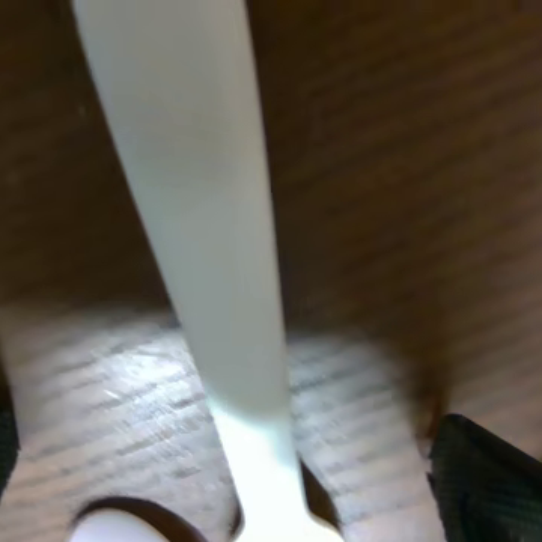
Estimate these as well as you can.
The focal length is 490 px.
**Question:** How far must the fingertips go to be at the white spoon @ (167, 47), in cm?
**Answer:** 7.1 cm from the fingertips.

